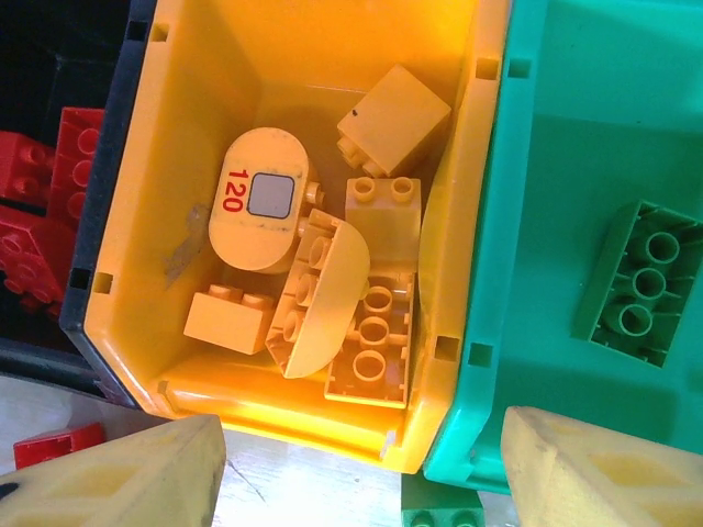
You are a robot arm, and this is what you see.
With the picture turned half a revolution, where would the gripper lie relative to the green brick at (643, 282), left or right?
right
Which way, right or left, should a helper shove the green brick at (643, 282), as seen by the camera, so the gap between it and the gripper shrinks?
left
